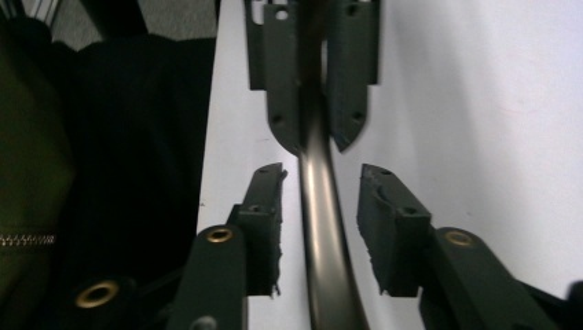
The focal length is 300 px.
<question>The spot at [231, 182] is it farther from camera than the spot at [161, 79]? Yes or no?</question>
<answer>No.</answer>
<question>How far away from the viewer does the spot at [503, 171] sit? Tell me briefly.</question>
<answer>6.0 in.</answer>
<question>Now determine: the spot at [338, 180] or the spot at [568, 43], which is farther from the camera? Tell me briefly.</question>
<answer>I think the spot at [568, 43].</answer>
<question>I'd like to know which is nearer the camera: the spot at [530, 228] or the spot at [156, 59]. Tell me briefly.</question>
<answer>The spot at [530, 228] is closer to the camera.</answer>
<question>Work out how far the spot at [503, 171] is from the spot at [530, 228]. Tell me briefly.</question>
<answer>Just about 1.2 in.</answer>
